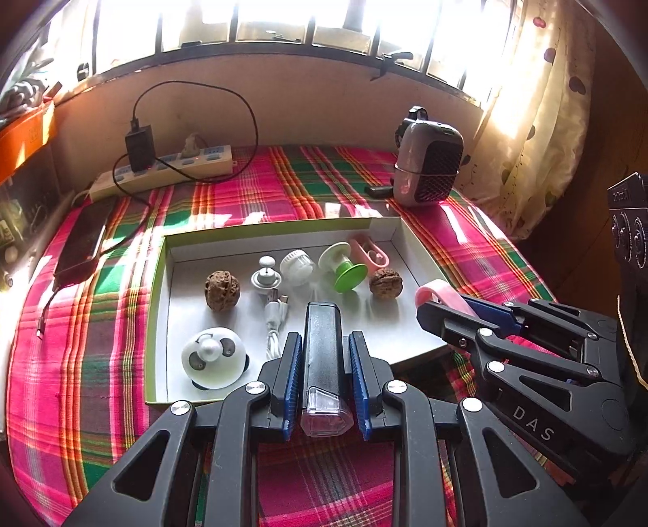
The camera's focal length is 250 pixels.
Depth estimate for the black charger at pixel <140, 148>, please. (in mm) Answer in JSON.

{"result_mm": 267}

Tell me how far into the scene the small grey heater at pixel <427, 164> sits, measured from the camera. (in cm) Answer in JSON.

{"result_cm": 28.7}

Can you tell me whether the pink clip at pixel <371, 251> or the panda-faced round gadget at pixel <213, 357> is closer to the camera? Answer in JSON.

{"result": "panda-faced round gadget"}

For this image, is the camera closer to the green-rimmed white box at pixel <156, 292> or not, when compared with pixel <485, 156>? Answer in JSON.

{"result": true}

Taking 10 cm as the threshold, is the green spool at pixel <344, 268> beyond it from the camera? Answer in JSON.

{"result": true}

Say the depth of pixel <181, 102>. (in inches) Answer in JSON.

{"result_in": 12.3}

